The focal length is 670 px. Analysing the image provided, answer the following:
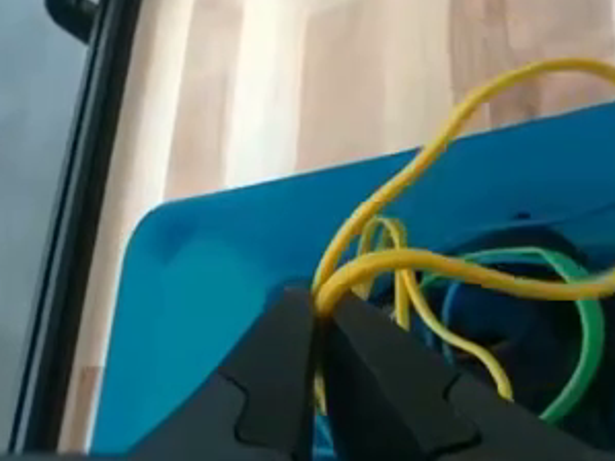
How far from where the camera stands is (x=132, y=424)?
8.88 inches

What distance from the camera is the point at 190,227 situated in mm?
240

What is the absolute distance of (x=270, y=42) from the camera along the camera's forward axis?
1.094 ft

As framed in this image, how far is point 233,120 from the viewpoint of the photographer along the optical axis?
33.1 centimetres

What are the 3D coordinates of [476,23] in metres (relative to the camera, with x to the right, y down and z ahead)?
(0.065, -0.081, 0.262)

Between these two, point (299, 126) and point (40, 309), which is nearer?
point (299, 126)

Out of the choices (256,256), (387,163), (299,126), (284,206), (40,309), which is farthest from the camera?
(40,309)

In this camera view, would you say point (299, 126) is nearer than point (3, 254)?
Yes

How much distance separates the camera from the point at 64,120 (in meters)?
2.151

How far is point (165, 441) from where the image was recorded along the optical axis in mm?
60

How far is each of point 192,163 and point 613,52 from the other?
0.200m

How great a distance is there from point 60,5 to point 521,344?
38.6cm

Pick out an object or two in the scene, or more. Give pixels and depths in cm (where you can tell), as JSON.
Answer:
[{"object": "yellow rubber band", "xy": [560, 132]}, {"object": "bin", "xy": [208, 287], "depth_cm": 25.7}]

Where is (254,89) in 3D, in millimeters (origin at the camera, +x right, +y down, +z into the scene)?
(-27, -71, 329)

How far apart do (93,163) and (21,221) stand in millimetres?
1907

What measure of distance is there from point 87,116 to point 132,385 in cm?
21.2

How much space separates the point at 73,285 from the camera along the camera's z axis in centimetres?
35.6

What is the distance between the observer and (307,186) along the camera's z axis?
20.2 centimetres
